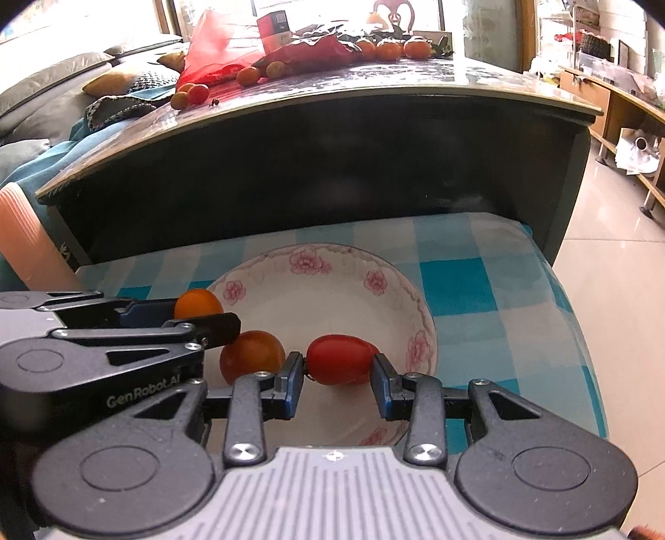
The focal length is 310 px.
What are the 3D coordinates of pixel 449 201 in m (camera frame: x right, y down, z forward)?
(0.109, -0.082, 0.269)

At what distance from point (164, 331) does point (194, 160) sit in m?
0.19

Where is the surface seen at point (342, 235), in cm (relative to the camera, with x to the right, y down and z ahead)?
(0.8, -4.9, 28.7)

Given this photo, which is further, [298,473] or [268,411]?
[268,411]

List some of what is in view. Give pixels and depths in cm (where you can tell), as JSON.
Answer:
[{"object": "orange-red fruit", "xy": [249, 356], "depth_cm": 16.3}, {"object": "red cherry tomato", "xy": [338, 359], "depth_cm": 13.4}, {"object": "pink cylinder", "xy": [24, 240]}, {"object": "plate", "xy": [306, 259], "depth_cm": 24.6}]

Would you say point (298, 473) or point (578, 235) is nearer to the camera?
point (298, 473)

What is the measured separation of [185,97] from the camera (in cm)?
30.1

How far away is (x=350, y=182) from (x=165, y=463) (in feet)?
0.83

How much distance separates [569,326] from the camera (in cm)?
18.8

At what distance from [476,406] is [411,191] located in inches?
8.91

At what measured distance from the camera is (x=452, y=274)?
0.790ft

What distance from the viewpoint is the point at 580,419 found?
0.14m

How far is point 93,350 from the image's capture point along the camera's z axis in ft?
0.26

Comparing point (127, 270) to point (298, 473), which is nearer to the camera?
point (298, 473)

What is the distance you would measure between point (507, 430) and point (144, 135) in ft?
1.12

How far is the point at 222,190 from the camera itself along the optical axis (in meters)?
0.27

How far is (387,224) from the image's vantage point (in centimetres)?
28.3

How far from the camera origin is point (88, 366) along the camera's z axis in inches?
2.73
